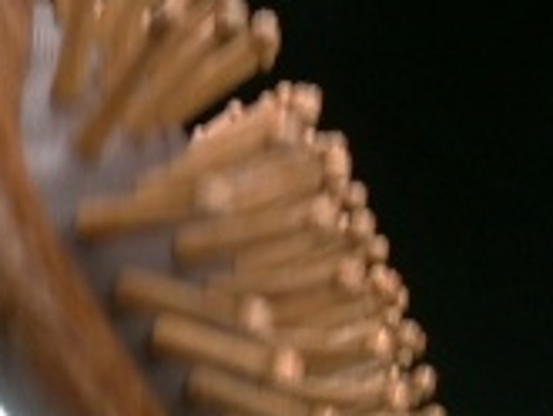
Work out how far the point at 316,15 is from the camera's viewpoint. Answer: 135 cm
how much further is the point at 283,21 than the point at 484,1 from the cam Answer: 22 cm
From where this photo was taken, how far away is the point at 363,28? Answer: 130 cm
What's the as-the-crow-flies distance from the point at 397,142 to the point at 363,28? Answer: 21 cm
